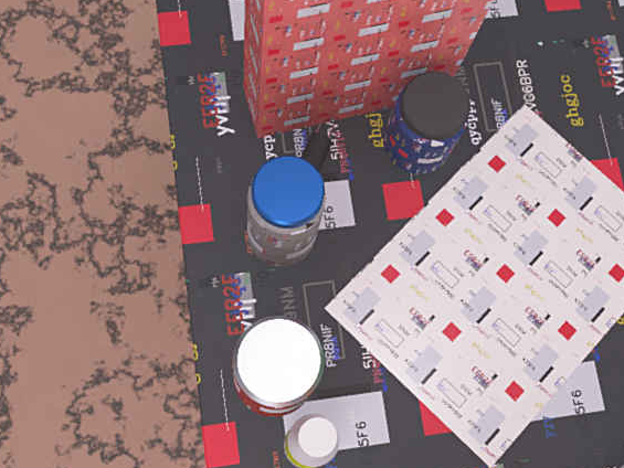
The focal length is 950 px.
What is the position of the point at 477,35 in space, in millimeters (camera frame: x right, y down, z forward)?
(172, -206, 981)

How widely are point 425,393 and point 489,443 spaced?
0.07 meters

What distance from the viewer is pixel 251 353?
76.8 centimetres

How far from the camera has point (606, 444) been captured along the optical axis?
2.886 ft

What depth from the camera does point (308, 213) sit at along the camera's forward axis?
0.77 meters

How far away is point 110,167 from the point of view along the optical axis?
6.090 ft

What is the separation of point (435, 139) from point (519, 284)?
174 millimetres

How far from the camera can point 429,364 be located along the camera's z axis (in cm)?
88.7

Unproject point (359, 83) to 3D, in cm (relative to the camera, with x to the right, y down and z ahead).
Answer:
(4.3, -13.8, 86.7)

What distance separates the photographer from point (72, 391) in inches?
68.53

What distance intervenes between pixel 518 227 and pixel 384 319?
163mm

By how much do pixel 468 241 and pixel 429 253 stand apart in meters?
0.04

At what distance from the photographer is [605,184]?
947 millimetres

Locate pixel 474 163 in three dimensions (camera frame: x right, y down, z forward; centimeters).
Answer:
(16.2, -7.0, 94.3)

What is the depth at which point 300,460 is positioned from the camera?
2.529ft

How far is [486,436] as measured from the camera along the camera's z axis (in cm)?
87.3
